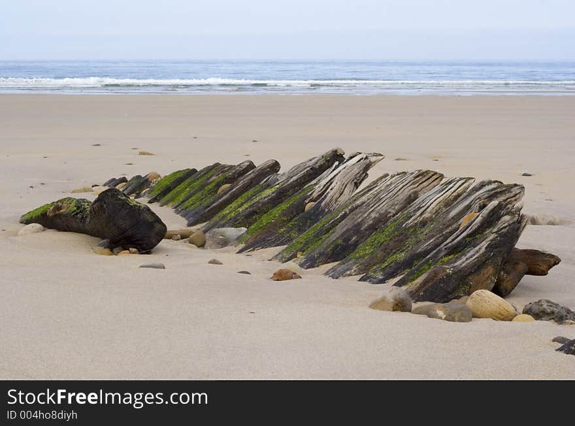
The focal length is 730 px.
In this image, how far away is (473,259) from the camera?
4.34m

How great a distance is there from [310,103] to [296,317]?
2220 centimetres

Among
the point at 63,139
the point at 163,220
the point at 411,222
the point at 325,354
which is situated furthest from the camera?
the point at 63,139

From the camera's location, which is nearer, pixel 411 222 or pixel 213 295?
pixel 213 295

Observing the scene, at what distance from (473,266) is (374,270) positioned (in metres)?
0.76

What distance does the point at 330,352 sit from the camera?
3.26 meters

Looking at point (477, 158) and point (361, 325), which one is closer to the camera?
point (361, 325)

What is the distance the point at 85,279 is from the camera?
4512mm

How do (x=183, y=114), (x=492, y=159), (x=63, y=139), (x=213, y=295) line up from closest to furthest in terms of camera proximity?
(x=213, y=295)
(x=492, y=159)
(x=63, y=139)
(x=183, y=114)

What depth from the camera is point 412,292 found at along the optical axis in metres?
4.31

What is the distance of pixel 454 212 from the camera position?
4.76 metres

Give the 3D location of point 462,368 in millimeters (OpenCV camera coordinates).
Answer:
(735, 653, 3051)

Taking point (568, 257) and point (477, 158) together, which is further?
point (477, 158)

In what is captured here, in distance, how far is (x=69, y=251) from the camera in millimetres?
5598

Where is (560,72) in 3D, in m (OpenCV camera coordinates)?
(24.31, -12.49, 64.88)

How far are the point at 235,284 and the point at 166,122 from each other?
14396mm

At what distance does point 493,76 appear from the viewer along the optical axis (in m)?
56.9

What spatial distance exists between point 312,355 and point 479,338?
2.83ft

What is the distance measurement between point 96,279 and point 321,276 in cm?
149

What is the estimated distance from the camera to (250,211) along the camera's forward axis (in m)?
6.56

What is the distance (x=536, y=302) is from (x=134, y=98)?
83.2 feet

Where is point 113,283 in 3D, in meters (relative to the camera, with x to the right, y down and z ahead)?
(-1.06, 0.43, 4.45)

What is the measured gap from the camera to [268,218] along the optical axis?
20.5ft
